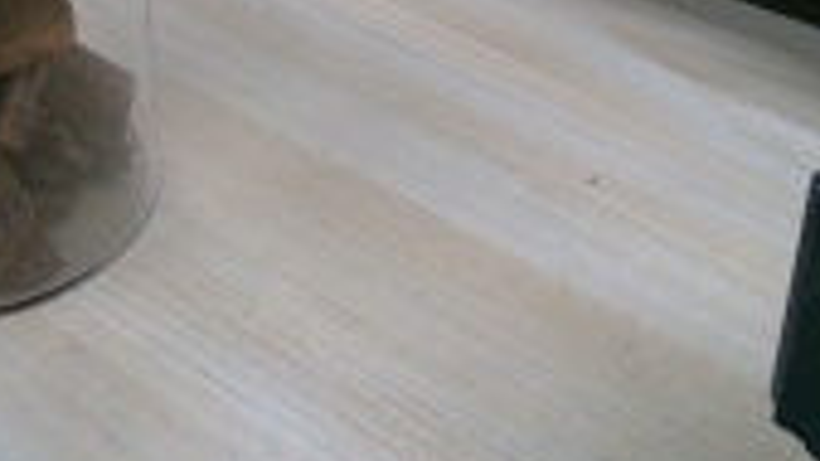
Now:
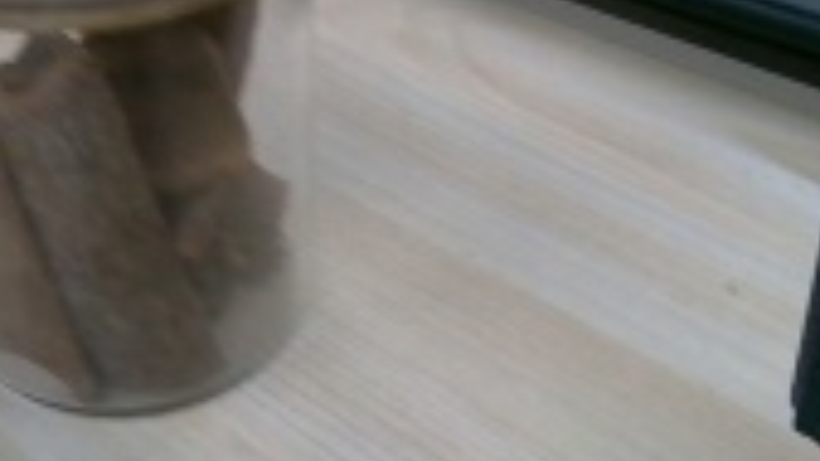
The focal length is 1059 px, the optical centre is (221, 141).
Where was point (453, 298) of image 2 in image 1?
[309, 194]
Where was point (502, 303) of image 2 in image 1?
[359, 198]
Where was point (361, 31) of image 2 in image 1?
out of view
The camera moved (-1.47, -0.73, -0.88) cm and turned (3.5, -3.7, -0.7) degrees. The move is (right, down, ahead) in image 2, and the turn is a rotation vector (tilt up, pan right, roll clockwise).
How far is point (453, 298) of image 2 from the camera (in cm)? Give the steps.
In image 1: (309, 194)
Lens distortion: small
With the camera's turn undone = (309, 194) rotated by (-3.5, 3.7, 0.7) degrees = (378, 261)
Parallax in x = 378 - 453 = -75 px
Pixels from centre = 378 - 221 = 157 px
Depth = (focal length * move right - pixels from centre * move ahead) / parallax = (1059 * (-1.47) - 157 * (-0.88)) / (-75) = (-1556.73 - (-138.16)) / (-75) = -1418.57 / (-75) = 18.9 cm
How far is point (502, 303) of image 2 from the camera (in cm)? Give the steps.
In image 1: (359, 198)
Lens distortion: small
With the camera's turn undone = (359, 198) rotated by (-3.5, 3.7, 0.7) degrees = (429, 266)
Parallax in x = 429 - 502 = -73 px
Pixels from centre = 429 - 221 = 208 px
Depth = (focal length * move right - pixels from centre * move ahead) / parallax = (1059 * (-1.47) - 208 * (-0.88)) / (-73) = (-1556.73 - (-183.04)) / (-73) = -1373.69 / (-73) = 18.8 cm
